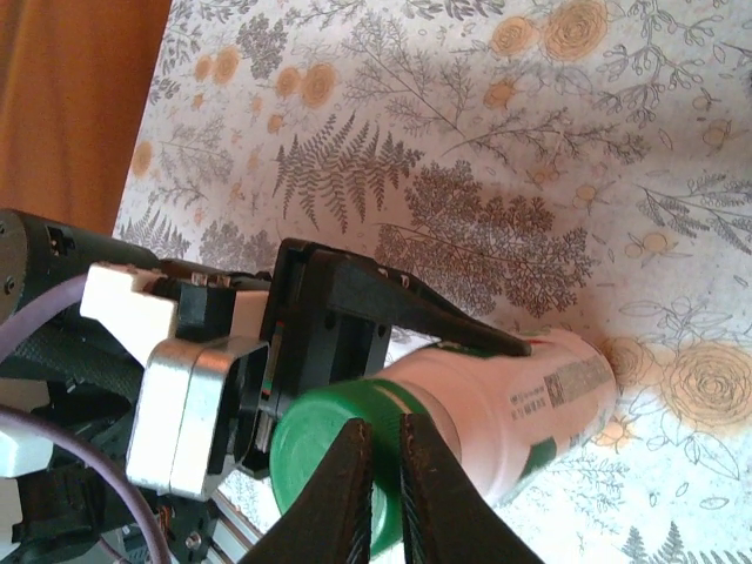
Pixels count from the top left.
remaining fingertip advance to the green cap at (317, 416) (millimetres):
10
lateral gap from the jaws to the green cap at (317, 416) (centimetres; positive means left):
1.6
